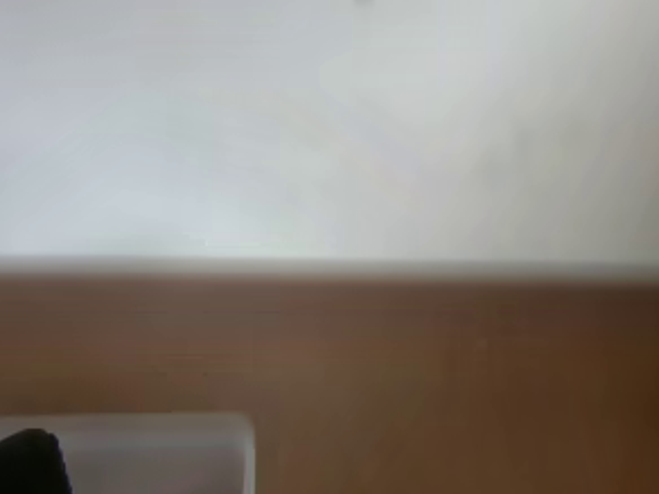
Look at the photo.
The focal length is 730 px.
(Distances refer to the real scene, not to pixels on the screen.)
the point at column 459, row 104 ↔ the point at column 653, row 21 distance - 0.184 metres
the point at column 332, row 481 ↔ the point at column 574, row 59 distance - 0.419 metres
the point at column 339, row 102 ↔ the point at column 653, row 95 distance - 0.290 metres
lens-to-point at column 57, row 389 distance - 0.713 metres
